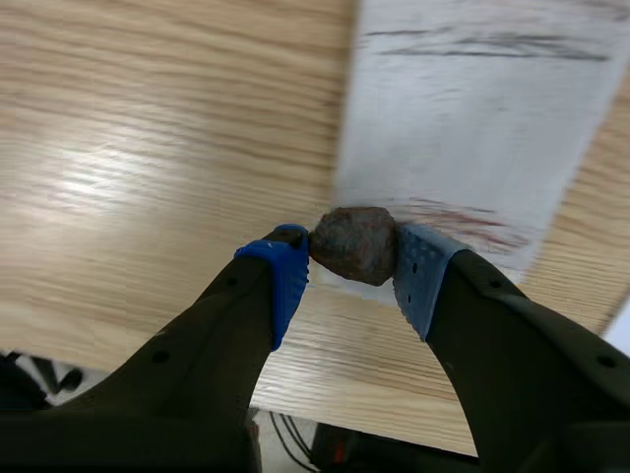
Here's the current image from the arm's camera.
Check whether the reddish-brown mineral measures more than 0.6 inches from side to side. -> yep
